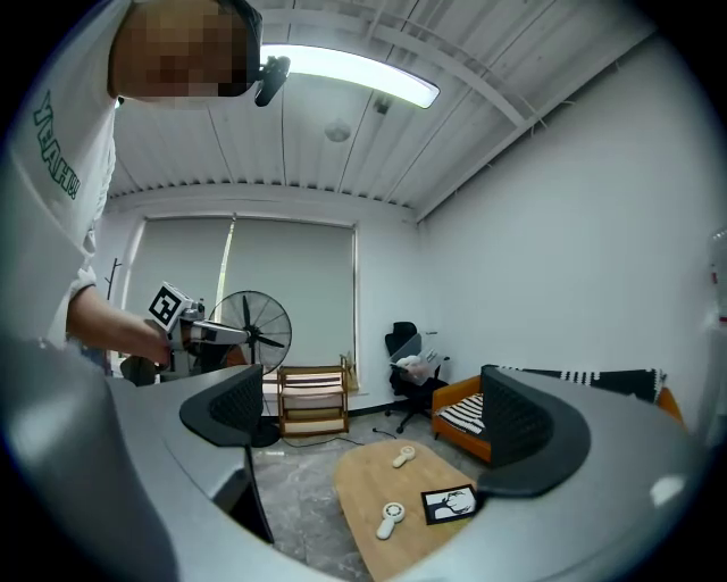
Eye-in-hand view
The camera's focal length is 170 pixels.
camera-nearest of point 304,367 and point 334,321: Point 304,367.
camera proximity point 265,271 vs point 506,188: Point 506,188.
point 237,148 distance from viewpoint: 1.28 m.
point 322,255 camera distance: 2.25 m.
